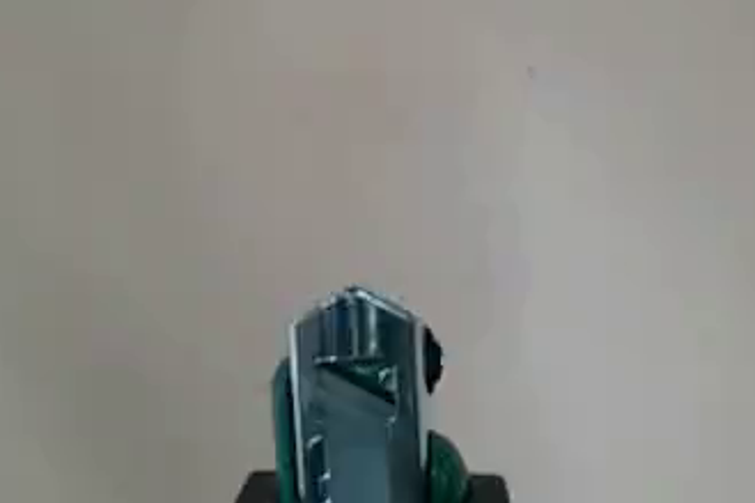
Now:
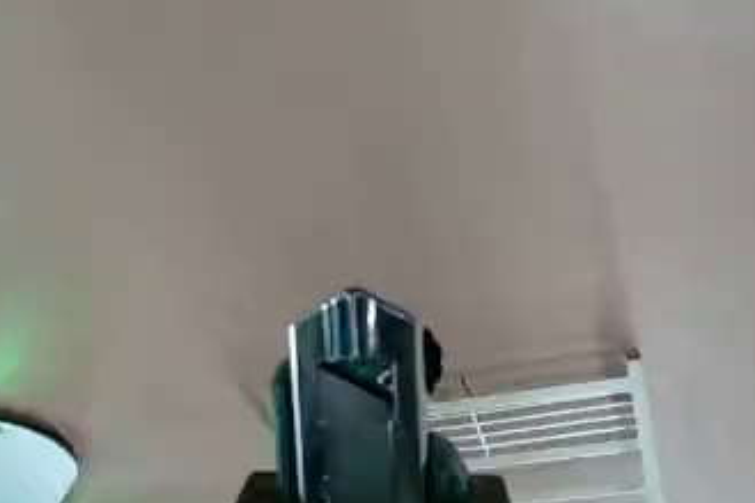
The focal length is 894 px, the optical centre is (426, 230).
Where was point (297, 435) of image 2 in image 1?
moved
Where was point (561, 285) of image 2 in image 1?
out of view
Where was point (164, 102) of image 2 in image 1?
out of view
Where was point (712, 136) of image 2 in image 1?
out of view
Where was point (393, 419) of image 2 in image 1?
moved
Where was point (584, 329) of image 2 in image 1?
out of view
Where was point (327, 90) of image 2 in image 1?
out of view
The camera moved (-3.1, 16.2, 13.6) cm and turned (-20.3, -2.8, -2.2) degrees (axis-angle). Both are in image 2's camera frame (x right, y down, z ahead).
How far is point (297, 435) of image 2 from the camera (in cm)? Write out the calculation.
In image 1: it moved, so can't triangulate
Depth by eye ≈ 14.0 cm
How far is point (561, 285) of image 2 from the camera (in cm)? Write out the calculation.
In image 1: out of view, so can't triangulate
Depth by eye ≈ 69.1 cm
